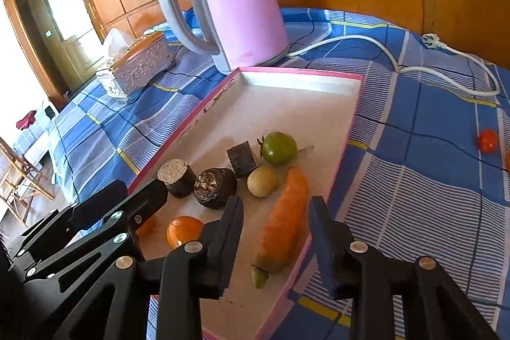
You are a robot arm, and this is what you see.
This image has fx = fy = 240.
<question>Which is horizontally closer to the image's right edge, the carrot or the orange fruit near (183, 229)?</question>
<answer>The carrot</answer>
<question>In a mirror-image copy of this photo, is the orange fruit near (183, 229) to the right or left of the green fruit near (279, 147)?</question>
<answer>Right</answer>
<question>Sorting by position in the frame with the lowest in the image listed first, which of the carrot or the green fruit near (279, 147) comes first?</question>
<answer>The carrot</answer>
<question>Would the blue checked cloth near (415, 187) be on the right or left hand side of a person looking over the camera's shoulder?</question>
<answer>Right</answer>
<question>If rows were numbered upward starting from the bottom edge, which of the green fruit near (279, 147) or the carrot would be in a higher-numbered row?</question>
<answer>The green fruit</answer>
